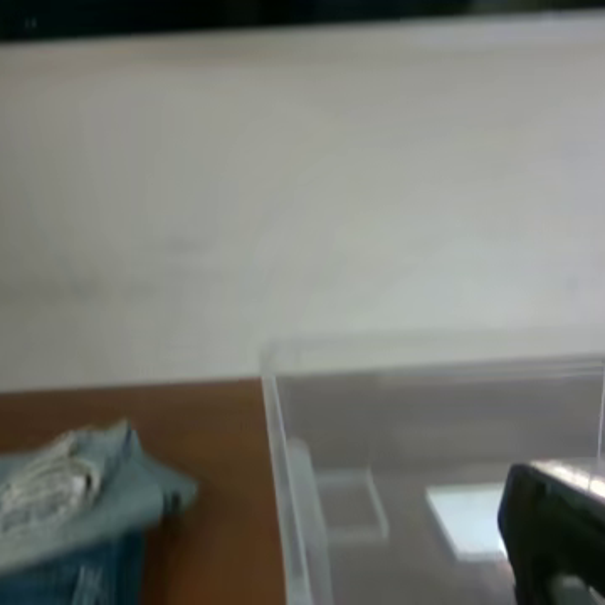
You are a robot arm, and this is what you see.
Direction to move the container at (x=409, y=417) so it's aligned with the gripper (right/left, image frame)? left
In this gripper-camera shot, is the garment at (x=61, y=496) positioned within 30 inches of the fingertips, measured point to point? (Y/N) Y
Advancing 20 inches: do the gripper fingertips stop short of the container at (x=409, y=417)? (Y/N) N
